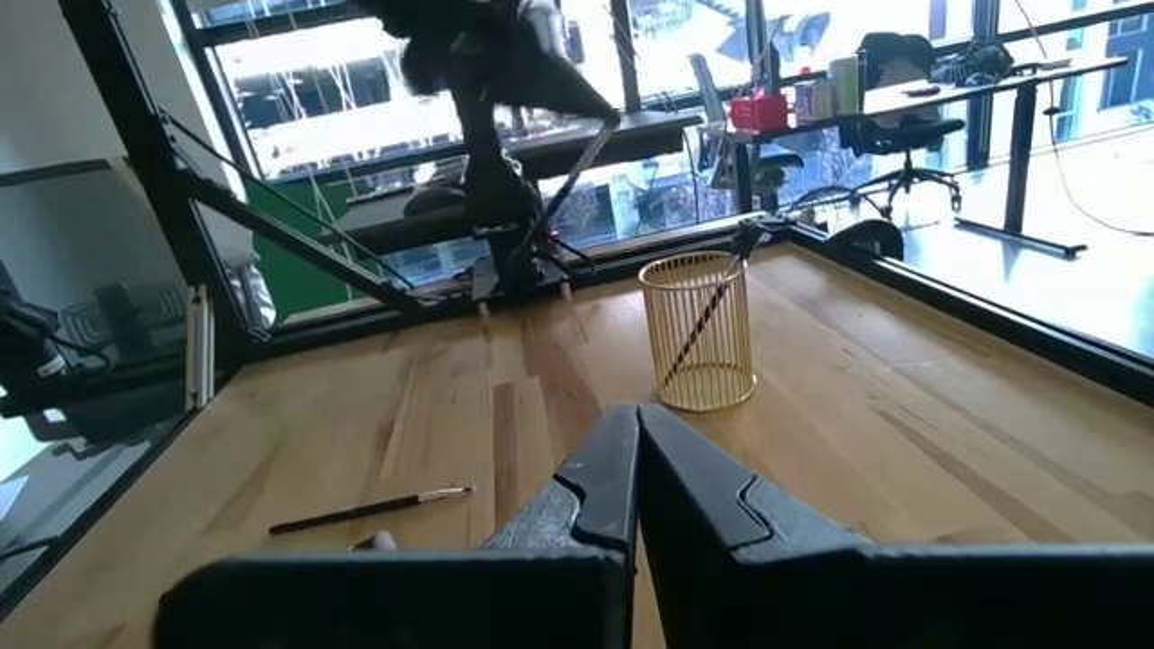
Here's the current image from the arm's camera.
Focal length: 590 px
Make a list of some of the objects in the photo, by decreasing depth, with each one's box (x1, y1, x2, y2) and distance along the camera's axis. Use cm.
black office chair: [689, 54, 804, 211], 331.1 cm
black office chair: [842, 32, 966, 218], 292.6 cm
white desk: [727, 58, 1127, 258], 255.2 cm
red container: [730, 90, 790, 132], 249.6 cm
gold wire pen holder: [640, 252, 756, 411], 41.1 cm

